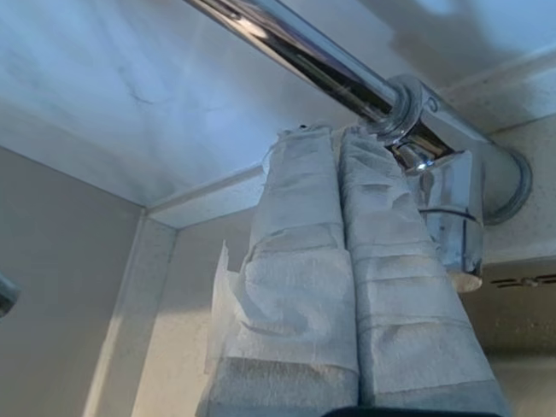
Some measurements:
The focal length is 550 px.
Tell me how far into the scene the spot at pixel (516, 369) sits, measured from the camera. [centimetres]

50.0

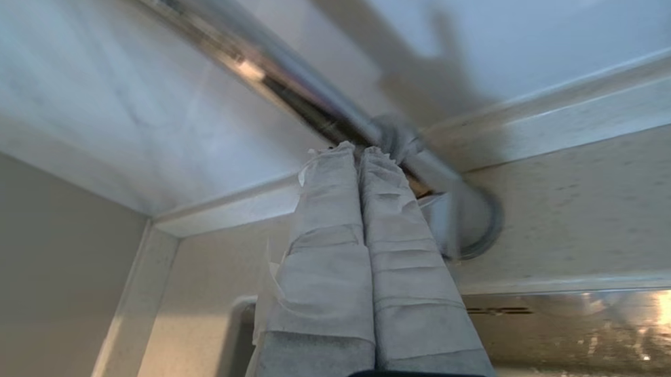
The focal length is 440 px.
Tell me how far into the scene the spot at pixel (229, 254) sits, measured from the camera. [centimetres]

48.3

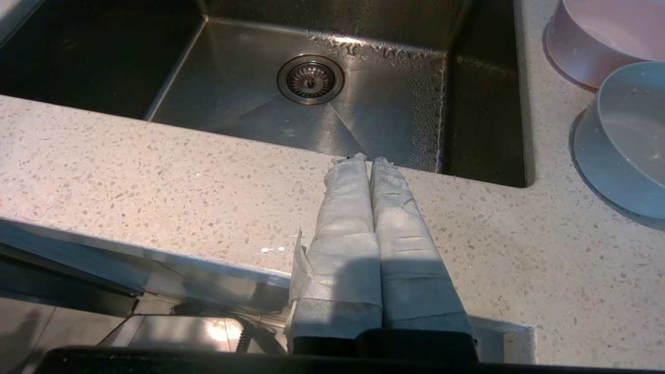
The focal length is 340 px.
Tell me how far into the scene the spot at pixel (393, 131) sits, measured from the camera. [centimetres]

50.1

